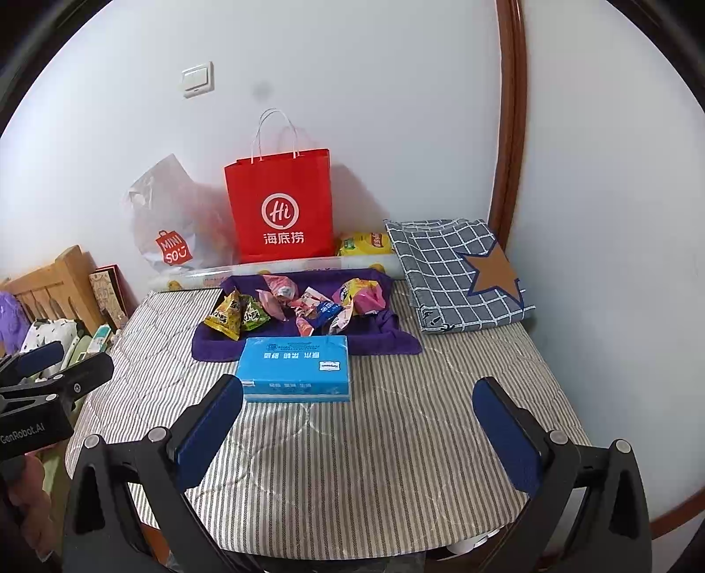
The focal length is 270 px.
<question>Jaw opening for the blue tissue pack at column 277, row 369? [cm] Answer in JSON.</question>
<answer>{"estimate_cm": 9.3}</answer>
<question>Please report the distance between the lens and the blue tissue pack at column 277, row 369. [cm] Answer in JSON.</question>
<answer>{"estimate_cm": 33.8}</answer>
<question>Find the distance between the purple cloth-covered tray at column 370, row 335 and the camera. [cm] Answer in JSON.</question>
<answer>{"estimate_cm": 42.5}</answer>
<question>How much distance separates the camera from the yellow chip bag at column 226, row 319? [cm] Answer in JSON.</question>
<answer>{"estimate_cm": 43.2}</answer>
